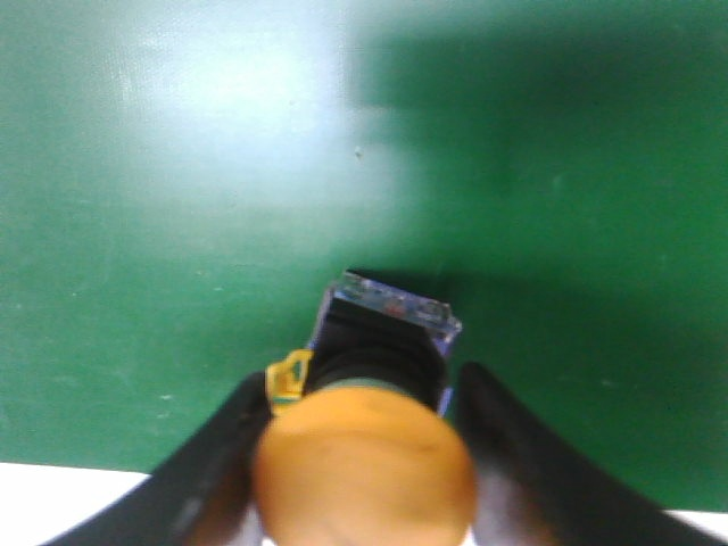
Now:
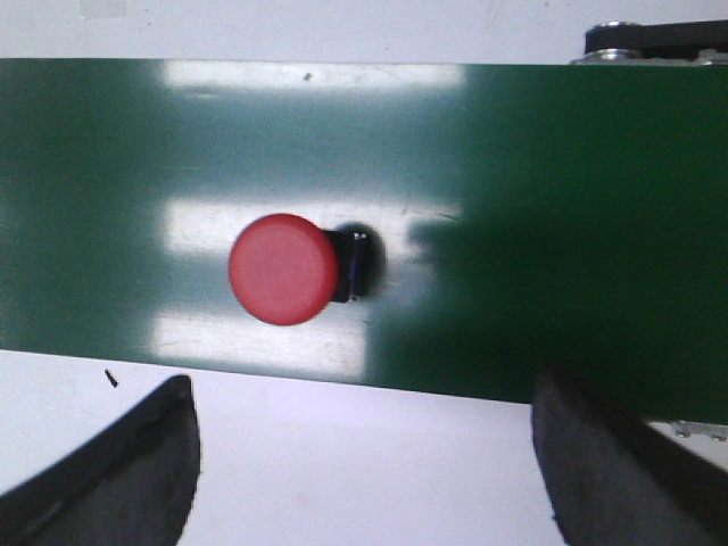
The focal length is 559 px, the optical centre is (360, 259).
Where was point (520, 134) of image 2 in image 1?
out of view
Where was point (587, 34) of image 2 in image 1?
out of view
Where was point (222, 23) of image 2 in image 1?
out of view
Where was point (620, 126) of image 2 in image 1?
out of view
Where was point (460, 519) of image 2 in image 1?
out of view
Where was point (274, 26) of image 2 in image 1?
out of view
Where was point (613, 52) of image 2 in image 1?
out of view
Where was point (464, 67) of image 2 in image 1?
out of view
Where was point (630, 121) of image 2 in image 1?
out of view
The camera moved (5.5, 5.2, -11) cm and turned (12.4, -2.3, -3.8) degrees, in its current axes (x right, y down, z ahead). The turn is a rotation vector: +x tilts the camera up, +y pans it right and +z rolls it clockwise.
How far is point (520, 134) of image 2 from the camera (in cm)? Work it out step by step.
Same point in image 1: out of view, so can't triangulate
Depth by eye ≈ 24.1 cm
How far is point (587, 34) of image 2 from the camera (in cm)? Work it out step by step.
Same point in image 1: out of view, so can't triangulate
Depth by eye ≈ 27.1 cm
